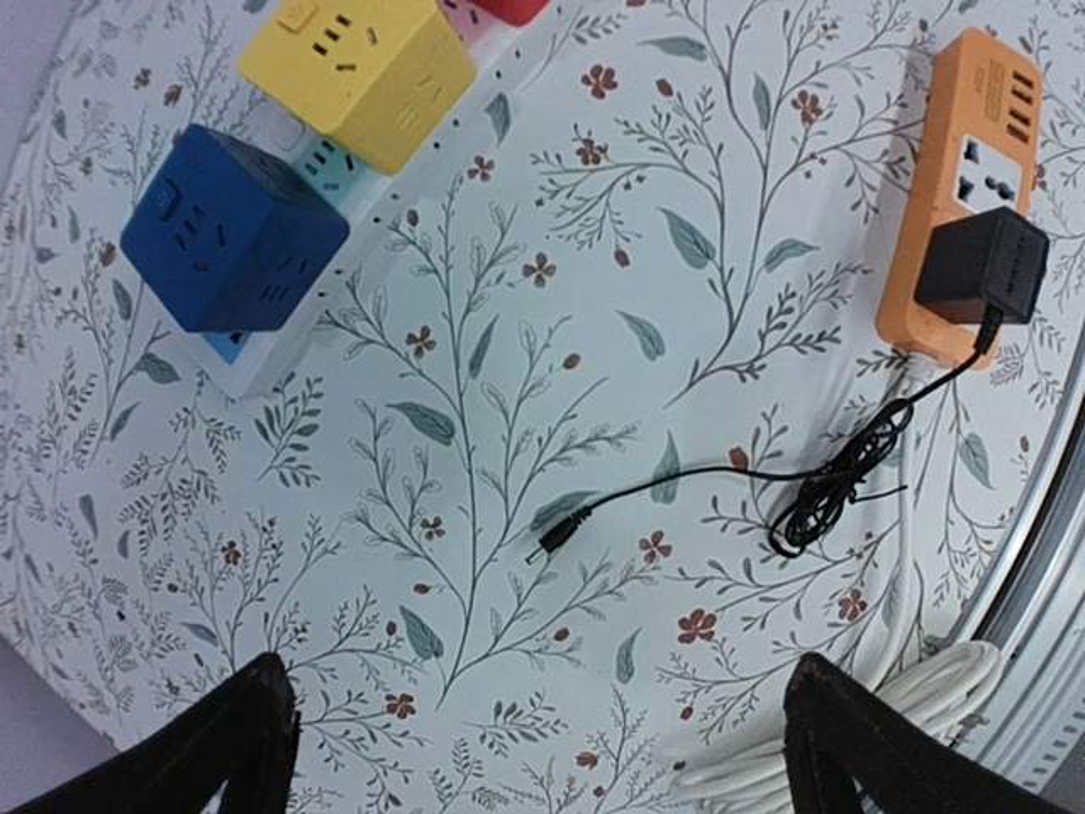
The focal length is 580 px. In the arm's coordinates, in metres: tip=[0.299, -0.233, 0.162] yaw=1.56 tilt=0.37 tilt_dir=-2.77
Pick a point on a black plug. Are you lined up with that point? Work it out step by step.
Black plug: at (985, 262)
Going straight down, the gripper lands at: (592, 486)
Error right in the picture ≈ 0.135 m
Error up in the picture ≈ 0.092 m
Picture right, in the arm's axes = (cos(yaw), sin(yaw)) = (cos(1.56), sin(1.56)) = (0.011, 1.000)
Picture up, in the arm's axes = (-sin(yaw), cos(yaw)) = (-1.000, 0.011)
Move = error right · picture right + error up · picture up = 0.135 · (0.011, 1.000) + 0.092 · (-1.000, 0.011) = (-0.091, 0.136) m
Goal = tip + move = (0.299, -0.233) + (-0.091, 0.136) = (0.208, -0.097) m
Length of the move = √((-0.091)² + 0.136²) = 0.164 m
Lined up (within 0.02 m)? 0.164 ≥ 0.02, so no
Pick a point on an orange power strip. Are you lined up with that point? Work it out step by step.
Orange power strip: at (980, 131)
Going straight down, the gripper lands at: (592, 486)
Error right in the picture ≈ 0.173 m
Error up in the picture ≈ 0.160 m
Picture right, in the arm's axes = (cos(yaw), sin(yaw)) = (cos(1.56), sin(1.56)) = (0.011, 1.000)
Picture up, in the arm's axes = (-sin(yaw), cos(yaw)) = (-1.000, 0.011)
Move = error right · picture right + error up · picture up = 0.173 · (0.011, 1.000) + 0.160 · (-1.000, 0.011) = (-0.158, 0.175) m
Goal = tip + move = (0.299, -0.233) + (-0.158, 0.175) = (0.141, -0.058) m
Length of the move = √((-0.158)² + 0.175²) = 0.236 m
Lined up (within 0.02 m)? 0.236 ≥ 0.02, so no
